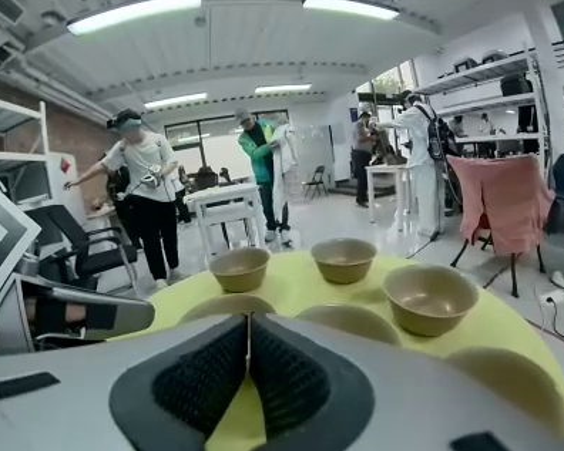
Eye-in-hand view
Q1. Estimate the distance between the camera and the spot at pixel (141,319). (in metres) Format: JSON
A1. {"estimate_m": 0.15}

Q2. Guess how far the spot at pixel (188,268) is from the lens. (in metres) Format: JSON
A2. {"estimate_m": 2.33}

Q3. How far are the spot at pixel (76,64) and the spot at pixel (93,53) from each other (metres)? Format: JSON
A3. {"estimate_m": 0.37}

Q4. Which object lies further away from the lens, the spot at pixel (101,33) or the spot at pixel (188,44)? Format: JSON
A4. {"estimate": "spot at pixel (188,44)"}

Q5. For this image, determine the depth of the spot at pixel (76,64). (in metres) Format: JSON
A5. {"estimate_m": 1.66}

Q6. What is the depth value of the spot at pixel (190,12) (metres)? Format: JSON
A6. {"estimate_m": 1.63}

